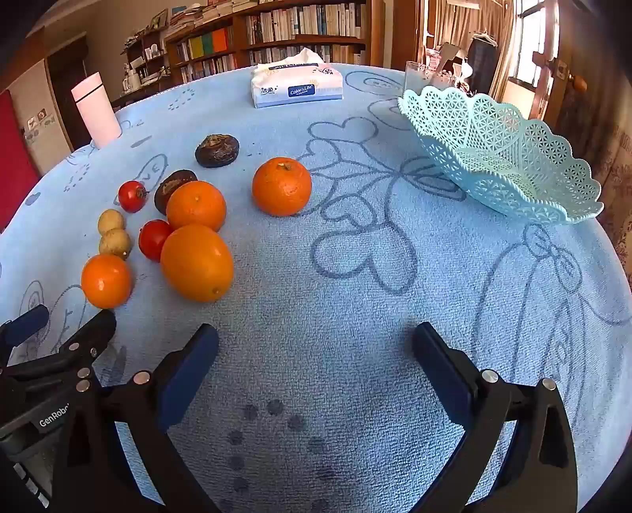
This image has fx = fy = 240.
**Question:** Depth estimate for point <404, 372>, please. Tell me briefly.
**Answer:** I'd say 3.8 in.

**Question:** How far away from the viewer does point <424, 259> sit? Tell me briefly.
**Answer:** About 5.1 in.

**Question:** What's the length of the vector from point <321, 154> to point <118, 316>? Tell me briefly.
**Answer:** About 7.9 in apart.

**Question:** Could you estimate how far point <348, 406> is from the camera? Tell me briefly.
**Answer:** 3.5 in from the camera.

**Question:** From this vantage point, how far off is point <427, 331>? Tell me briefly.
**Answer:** It's 3.7 in away.

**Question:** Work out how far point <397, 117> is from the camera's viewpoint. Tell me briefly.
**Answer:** About 9.8 in.

